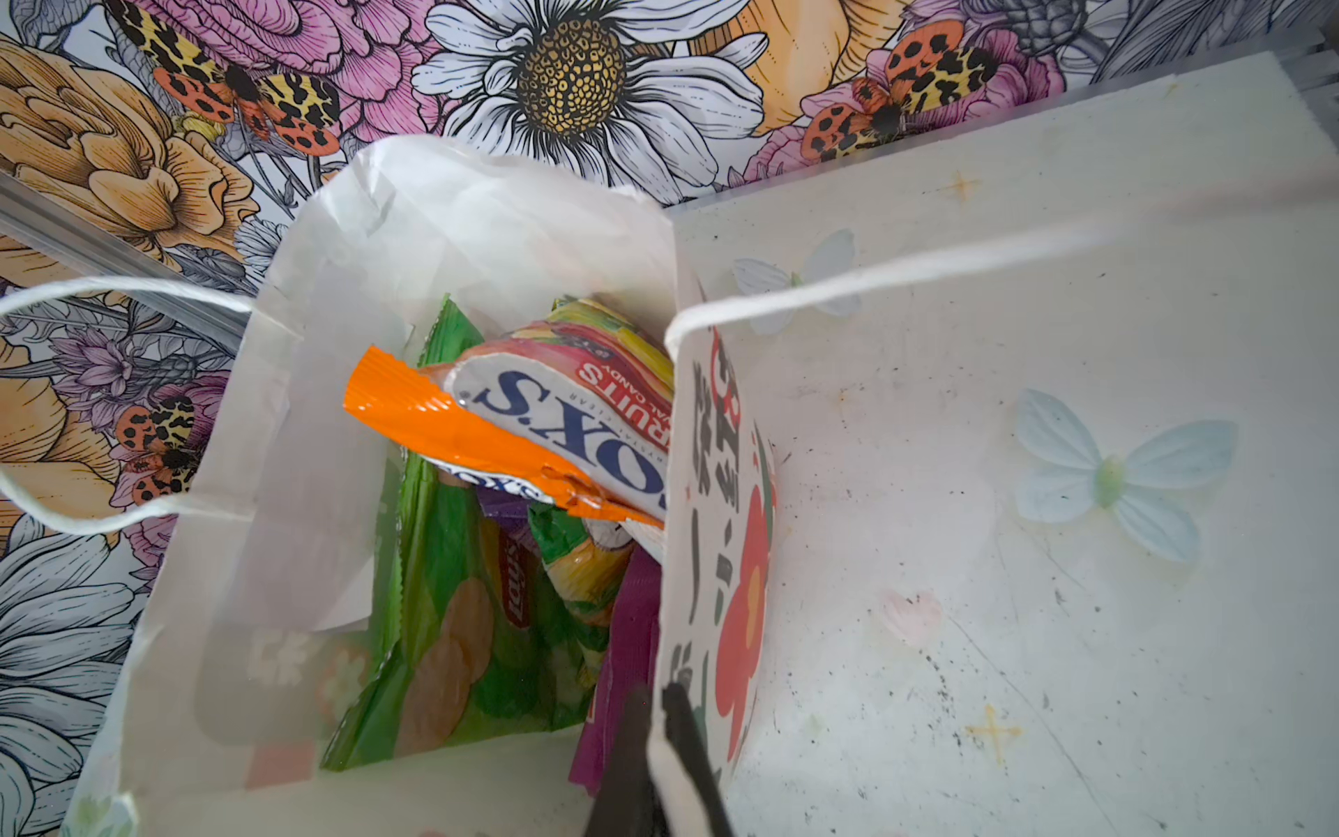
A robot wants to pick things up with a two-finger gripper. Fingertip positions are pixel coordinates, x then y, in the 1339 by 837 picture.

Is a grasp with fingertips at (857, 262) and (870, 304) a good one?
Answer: Yes

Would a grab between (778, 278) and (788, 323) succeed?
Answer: No

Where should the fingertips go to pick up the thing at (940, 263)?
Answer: [[855, 260], [875, 306]]

